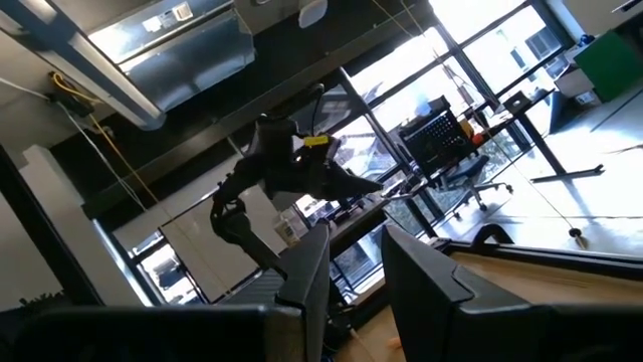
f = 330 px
is the spot at column 42, row 156 more distant from the lens than the spot at column 332, row 253
(yes/no) Answer: Yes.
The spot at column 549, row 51 vs the spot at column 6, row 239: is the first one nearer the camera? (yes/no) Answer: No.
Looking at this photo, would you say the spot at column 603, row 66 is nearer to the camera than the spot at column 6, row 304? (yes/no) Answer: No.
Find the real distance, not the image one, between the spot at column 332, row 253 and the spot at column 520, row 93. Use cm. Just the number. Answer: 252
How far does the spot at column 42, row 156 sit from the spot at column 549, row 51, in cm? Just the number. Answer: 572
In this photo, does the spot at column 520, row 93 lie less than 430 cm from the point the shot was taken from? (yes/no) Answer: Yes.
